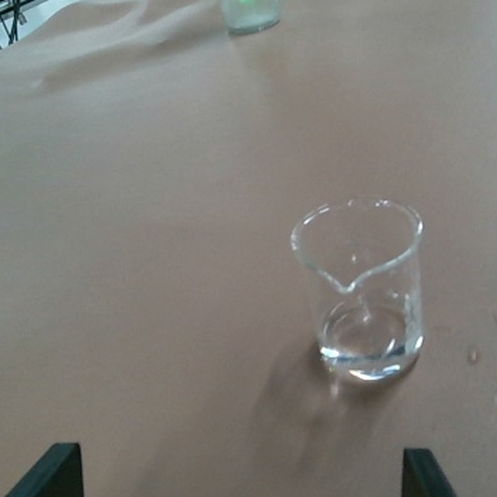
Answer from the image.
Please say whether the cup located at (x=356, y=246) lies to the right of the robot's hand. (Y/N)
Y.
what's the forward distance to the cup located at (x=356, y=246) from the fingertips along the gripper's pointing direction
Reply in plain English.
Only counting the approach direction, the cup located at (x=356, y=246) is forward of the fingertip plane by 13.2 cm.
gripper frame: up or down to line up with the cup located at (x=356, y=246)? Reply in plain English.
To aim directly at the cup located at (x=356, y=246), the end effector must shift, in its own frame, up.
